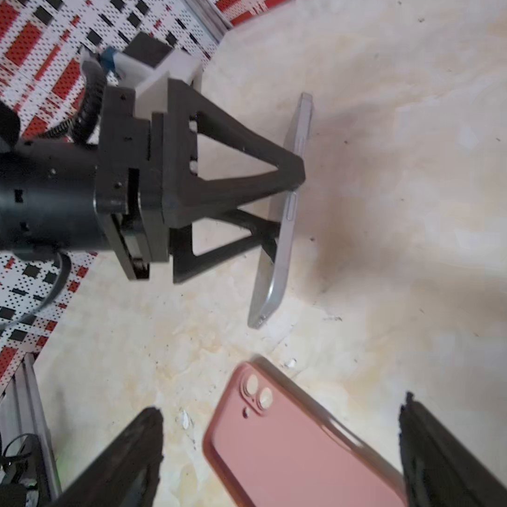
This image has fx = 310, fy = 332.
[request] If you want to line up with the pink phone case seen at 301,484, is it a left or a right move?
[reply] Right, judging by the image.
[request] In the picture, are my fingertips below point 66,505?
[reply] No.
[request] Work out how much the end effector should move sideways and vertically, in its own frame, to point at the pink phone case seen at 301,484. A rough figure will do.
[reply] It's 1 centimeter right and 12 centimeters down.
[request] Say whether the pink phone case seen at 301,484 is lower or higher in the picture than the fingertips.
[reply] The pink phone case seen at 301,484 is lower in the picture.
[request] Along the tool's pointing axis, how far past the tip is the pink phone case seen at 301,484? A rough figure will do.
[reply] Around 5 centimeters forward.
